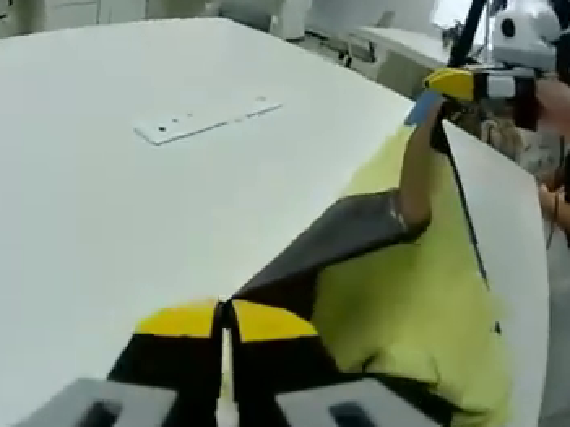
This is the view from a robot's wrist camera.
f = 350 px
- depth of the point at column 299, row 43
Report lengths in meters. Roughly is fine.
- 4.36 m
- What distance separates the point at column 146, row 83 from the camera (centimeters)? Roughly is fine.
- 53 cm
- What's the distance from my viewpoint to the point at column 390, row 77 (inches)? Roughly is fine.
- 98 in
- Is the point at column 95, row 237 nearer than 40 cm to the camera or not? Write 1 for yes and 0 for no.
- 1
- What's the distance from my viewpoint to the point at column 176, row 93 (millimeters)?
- 529 mm
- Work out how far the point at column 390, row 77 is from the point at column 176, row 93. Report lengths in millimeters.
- 2375 mm
